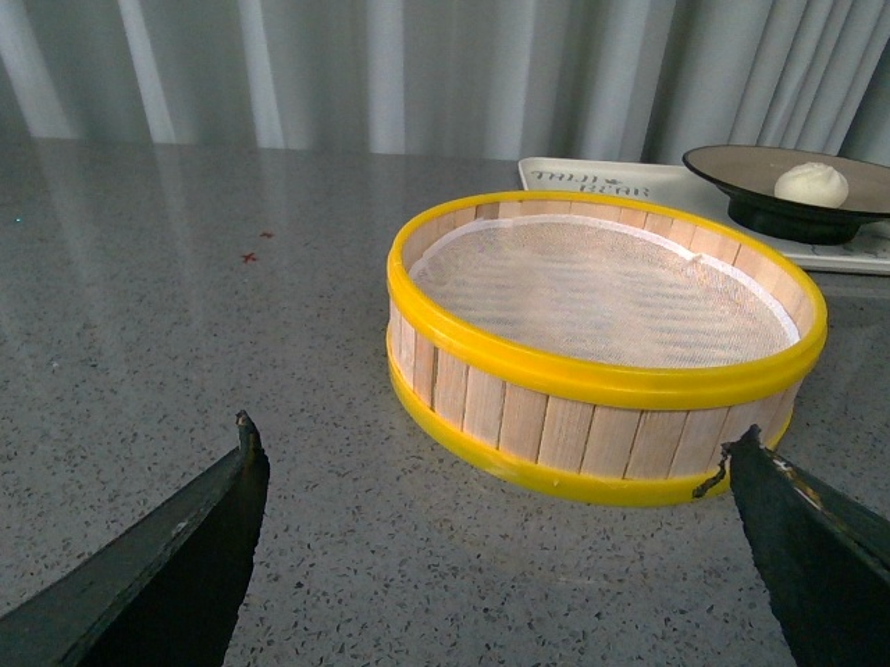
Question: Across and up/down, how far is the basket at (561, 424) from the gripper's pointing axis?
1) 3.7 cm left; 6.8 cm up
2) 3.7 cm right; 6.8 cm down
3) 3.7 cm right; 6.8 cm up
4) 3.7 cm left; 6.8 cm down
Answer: 2

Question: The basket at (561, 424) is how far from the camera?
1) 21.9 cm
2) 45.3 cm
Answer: 1

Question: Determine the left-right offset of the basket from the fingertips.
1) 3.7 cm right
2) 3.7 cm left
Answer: 1

